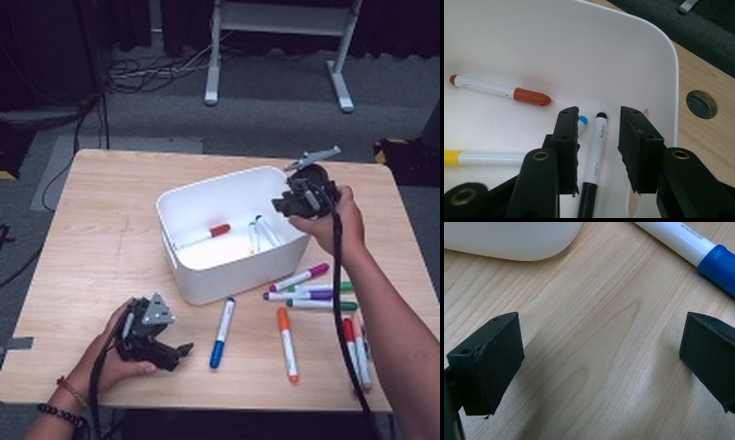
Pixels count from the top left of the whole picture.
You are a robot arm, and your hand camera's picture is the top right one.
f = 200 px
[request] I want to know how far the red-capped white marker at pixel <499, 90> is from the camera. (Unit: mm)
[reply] The depth is 251mm.
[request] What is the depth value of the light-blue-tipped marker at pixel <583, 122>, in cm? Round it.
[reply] Its depth is about 25cm.
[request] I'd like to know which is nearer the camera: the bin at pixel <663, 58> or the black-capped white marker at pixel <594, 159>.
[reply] That's the bin.
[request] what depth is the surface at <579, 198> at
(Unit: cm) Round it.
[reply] The depth is 22cm.
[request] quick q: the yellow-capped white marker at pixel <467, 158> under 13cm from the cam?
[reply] no
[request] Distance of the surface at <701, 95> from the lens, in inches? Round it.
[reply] It's 13in away.
